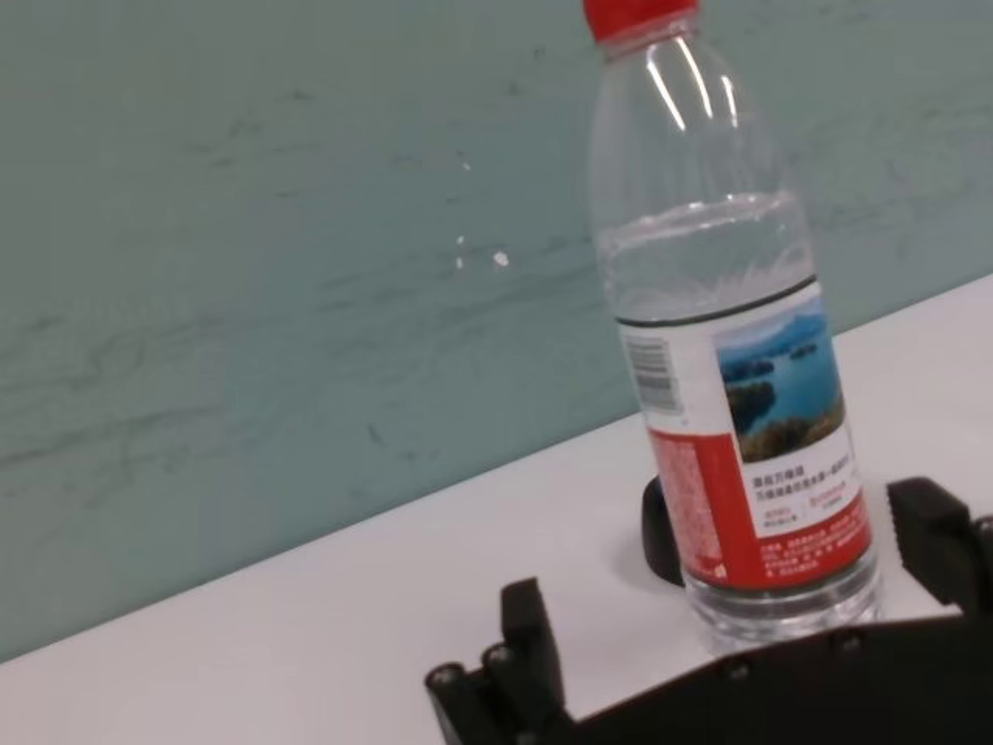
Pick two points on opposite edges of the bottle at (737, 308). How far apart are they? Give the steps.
Actual span ≈ 6.0 cm
Endpoints: (622, 333), (820, 291)
Span in the image = √((820 − 622)² + (333 − 291)²) = 202 px
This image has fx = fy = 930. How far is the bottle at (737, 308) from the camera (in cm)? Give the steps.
Depth = focal length × actual span / span in the image = 930 × 6.0 / 202 = 27.6 cm
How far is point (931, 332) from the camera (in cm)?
61.5
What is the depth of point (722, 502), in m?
0.285
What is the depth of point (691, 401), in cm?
27.9
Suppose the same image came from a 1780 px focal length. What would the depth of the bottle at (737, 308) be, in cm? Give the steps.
Depth = focal length × actual span / span in the image = 1780 × 6.0 / 202 = 52.9 cm
